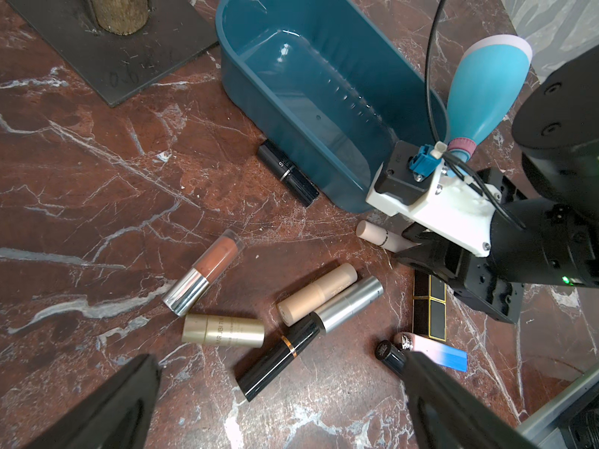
how far away is the storage box at pixel <309, 98> from the camera in this shot 0.306 m
Can you tell how far the black lipstick at pixel <288, 173> is from the camera? 0.253 m
What's the depth of the dark plate at pixel <124, 66> in this frame? 0.227 m
Which is further off, the marble table at pixel <37, 195> or the trunk at pixel <120, 15>? The trunk
